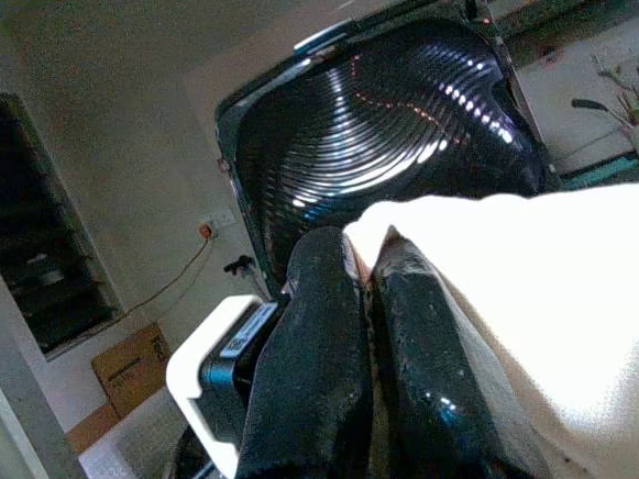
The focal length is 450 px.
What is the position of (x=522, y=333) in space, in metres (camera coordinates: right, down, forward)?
(0.038, 0.018, 0.082)

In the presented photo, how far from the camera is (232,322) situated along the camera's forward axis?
148 mm

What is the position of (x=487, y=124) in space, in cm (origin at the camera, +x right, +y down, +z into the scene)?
(24.0, -16.4, 62.4)

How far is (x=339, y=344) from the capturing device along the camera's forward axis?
0.06 m

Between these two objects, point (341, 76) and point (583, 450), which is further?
point (341, 76)

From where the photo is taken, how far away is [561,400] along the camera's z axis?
7.9 cm

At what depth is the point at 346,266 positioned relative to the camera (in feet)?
0.26

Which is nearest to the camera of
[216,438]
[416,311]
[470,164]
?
[416,311]

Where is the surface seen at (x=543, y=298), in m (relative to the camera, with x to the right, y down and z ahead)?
(0.043, 0.011, 0.084)

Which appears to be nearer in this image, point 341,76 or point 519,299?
point 519,299

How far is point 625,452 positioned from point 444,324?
4.2cm

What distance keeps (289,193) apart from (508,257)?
27.55 inches

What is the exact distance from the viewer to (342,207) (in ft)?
2.40

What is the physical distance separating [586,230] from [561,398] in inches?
1.33

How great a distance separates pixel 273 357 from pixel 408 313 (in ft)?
0.07

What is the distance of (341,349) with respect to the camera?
6.2cm

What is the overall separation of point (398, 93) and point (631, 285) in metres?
0.64

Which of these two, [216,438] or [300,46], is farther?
[300,46]

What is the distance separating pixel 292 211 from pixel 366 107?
0.22 meters

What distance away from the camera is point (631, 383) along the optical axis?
74 mm

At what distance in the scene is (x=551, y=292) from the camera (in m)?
0.08

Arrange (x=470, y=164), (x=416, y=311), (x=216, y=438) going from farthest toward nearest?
(x=470, y=164), (x=216, y=438), (x=416, y=311)

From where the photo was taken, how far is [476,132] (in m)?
0.63
